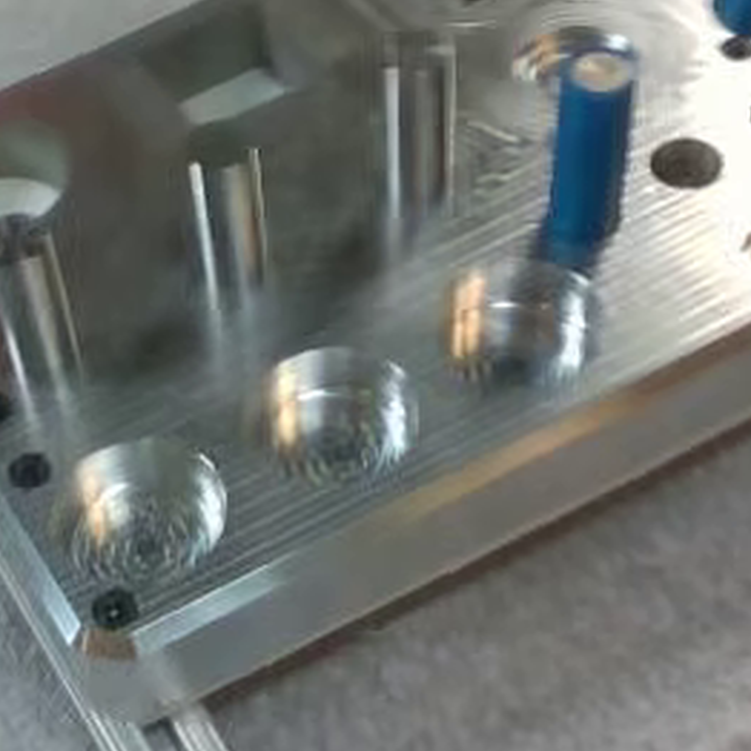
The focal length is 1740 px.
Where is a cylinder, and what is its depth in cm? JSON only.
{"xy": [603, 75], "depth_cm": 38.9}
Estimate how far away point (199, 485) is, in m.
0.395
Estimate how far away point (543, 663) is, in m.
0.416
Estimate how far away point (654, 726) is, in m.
0.403
